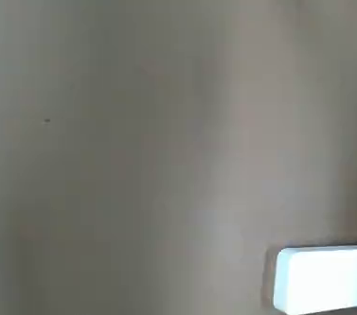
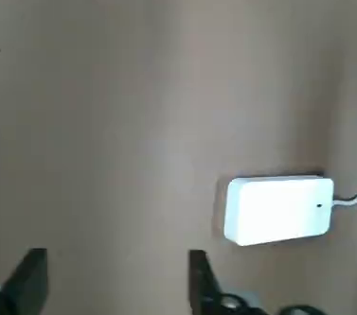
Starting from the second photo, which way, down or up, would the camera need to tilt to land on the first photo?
Up
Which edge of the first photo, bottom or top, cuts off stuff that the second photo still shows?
Bottom
